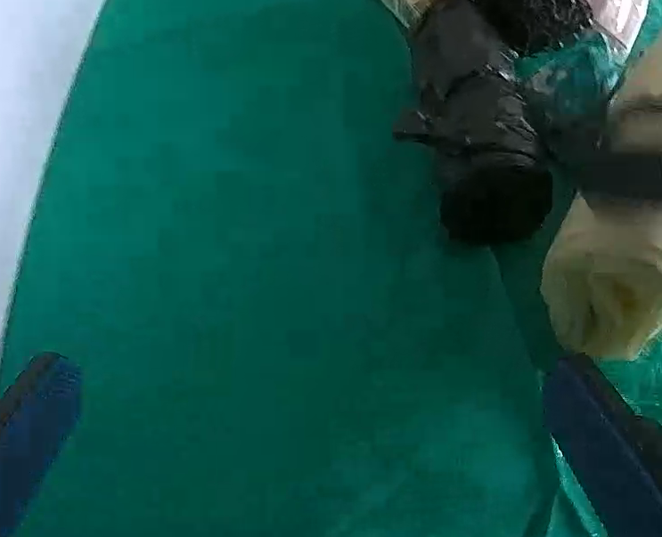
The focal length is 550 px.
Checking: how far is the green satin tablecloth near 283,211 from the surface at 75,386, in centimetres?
12.5 centimeters
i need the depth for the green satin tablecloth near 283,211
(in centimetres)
21.7 centimeters
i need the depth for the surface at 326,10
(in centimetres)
30.8 centimeters
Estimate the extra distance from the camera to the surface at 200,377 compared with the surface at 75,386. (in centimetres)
7.0 centimeters
